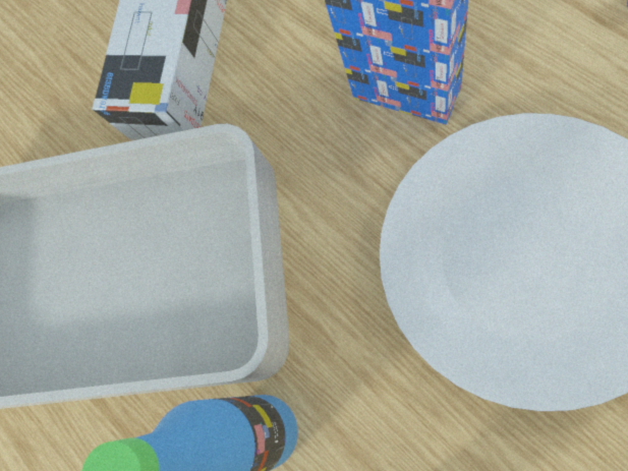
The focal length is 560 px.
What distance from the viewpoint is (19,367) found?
526 millimetres

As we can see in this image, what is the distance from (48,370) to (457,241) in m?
0.391

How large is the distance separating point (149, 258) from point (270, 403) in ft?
0.615

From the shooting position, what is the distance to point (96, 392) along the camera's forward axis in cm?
43.8

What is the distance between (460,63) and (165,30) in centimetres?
26.3

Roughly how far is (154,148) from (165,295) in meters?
0.134

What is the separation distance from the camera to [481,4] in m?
0.522

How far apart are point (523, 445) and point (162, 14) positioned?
47.6 centimetres

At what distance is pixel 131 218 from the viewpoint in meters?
0.541

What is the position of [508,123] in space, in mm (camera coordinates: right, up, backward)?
(162, 93, -467)

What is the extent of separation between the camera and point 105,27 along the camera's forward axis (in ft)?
2.001

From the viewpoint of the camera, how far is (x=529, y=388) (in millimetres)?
417

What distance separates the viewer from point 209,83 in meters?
0.561

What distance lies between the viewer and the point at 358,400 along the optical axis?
45.7cm

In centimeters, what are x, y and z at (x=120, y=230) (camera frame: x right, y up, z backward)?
(-18.7, 0.5, -54.0)

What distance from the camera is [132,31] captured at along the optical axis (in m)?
0.514

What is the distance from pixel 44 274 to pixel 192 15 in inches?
11.30

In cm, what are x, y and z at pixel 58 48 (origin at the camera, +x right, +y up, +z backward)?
(-28.3, 20.7, -61.7)
